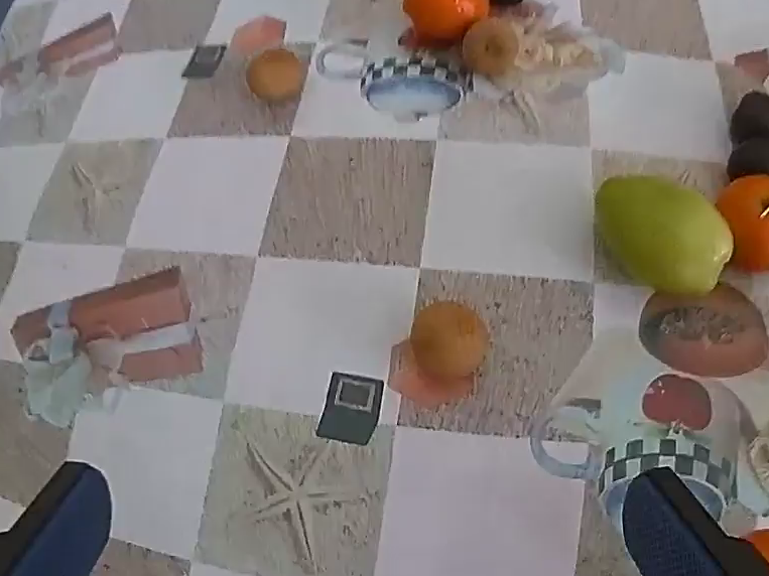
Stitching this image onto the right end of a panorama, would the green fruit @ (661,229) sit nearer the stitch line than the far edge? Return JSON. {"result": "no"}
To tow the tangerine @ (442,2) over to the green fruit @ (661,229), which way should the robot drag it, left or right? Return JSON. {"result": "right"}
